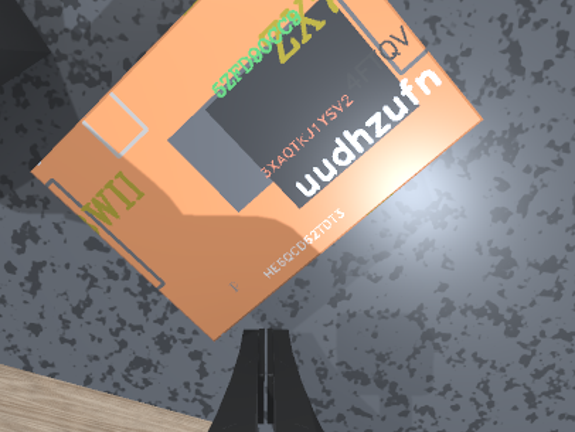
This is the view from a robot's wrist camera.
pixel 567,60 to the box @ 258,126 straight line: 151 mm.
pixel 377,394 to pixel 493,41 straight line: 179 mm.
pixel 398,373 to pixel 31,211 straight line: 196 mm.
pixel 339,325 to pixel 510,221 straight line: 94 mm.
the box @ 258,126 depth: 103 mm.
